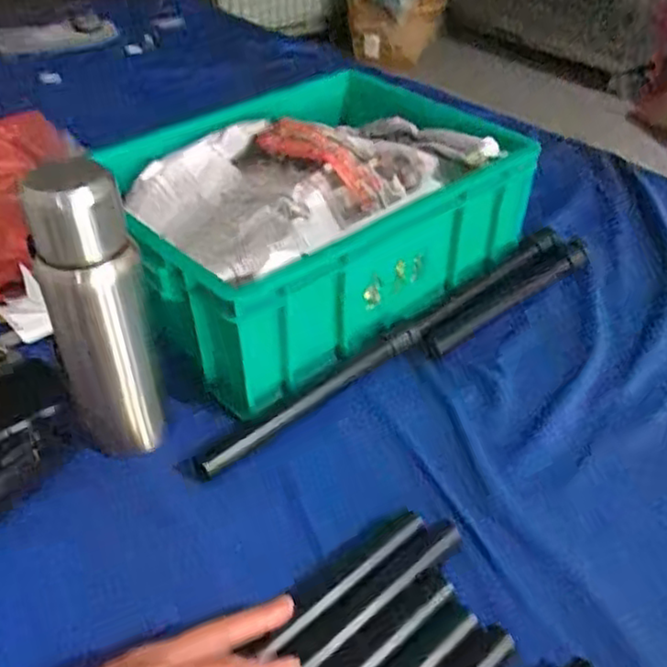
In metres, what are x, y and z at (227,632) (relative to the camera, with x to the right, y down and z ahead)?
(-0.064, 0.181, 0.418)

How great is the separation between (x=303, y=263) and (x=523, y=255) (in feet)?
1.038

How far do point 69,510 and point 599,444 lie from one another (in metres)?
0.435

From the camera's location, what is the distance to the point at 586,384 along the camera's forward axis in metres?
0.630

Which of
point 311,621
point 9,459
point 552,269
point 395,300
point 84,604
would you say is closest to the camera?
point 311,621

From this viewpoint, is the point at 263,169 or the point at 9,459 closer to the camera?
the point at 9,459

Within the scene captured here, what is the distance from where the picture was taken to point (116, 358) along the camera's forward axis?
0.523 meters

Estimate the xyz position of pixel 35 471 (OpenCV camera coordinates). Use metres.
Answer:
(-0.239, 0.110, 0.552)

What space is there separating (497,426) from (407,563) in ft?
0.545

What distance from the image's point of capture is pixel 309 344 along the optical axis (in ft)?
1.994

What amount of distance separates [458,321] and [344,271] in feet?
0.512

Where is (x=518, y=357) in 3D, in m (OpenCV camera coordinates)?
(0.175, 0.023, 0.653)

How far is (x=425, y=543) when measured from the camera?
494 millimetres

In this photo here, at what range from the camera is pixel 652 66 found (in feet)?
7.919

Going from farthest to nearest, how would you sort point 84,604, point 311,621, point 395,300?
point 395,300 → point 84,604 → point 311,621

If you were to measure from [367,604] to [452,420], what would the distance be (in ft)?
0.629

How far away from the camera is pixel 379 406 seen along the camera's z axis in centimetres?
59.6

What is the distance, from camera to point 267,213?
0.623 meters

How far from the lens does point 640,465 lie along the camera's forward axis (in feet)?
1.838

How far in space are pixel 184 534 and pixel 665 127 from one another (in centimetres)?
241.5

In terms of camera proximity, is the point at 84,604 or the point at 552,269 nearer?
the point at 84,604

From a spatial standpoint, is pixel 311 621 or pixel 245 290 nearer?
pixel 311 621

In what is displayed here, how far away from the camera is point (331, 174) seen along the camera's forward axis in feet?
2.103
